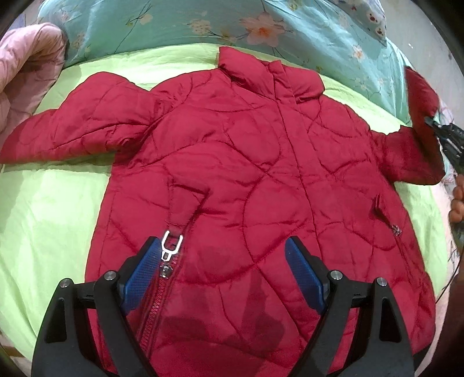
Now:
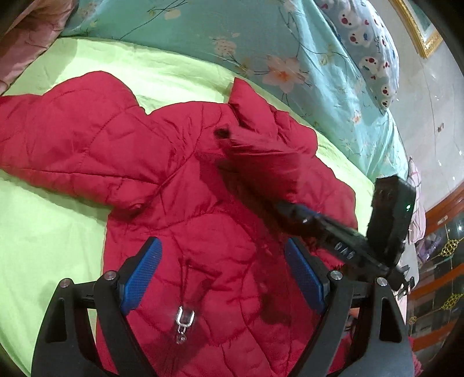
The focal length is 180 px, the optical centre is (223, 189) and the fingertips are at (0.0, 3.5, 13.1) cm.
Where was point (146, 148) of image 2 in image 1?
[134, 102]
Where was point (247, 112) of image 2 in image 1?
[235, 67]
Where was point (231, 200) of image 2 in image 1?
[224, 130]
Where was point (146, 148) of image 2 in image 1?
[134, 101]
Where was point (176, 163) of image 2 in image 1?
[163, 110]
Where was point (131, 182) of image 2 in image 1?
[123, 126]
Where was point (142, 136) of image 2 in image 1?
[130, 95]
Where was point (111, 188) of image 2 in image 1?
[108, 134]
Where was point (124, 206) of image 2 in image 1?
[117, 143]
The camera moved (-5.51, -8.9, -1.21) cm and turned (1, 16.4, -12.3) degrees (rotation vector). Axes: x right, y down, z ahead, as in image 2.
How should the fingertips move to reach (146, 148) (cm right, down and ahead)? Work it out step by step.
Same point in image 1: (134, 102)
Lens distortion: too large to triangulate
Depth by eye: about 16.0 cm
Right of the camera: about -7.5 cm
Down from the camera: about -4.0 cm
From the fingertips = (right, down, depth) - fingertips = (-7.5, -4.0, 16.0) - (0.0, 3.5, 13.1) = (-7.5, -7.5, 2.9) cm
Is that point where the fingertips would close? no
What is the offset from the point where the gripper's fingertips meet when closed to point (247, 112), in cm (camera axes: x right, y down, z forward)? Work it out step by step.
Same point in image 1: (235, 67)
Lens distortion: too large to triangulate
Depth by eye: about 31.0 cm
Right of the camera: about 4.5 cm
Down from the camera: about -14.5 cm
From the fingertips = (right, down, depth) - fingertips = (4.5, -14.5, 31.0) - (0.0, 3.5, 13.1) = (4.5, -18.0, 17.9) cm
Is that point where the fingertips would close? no
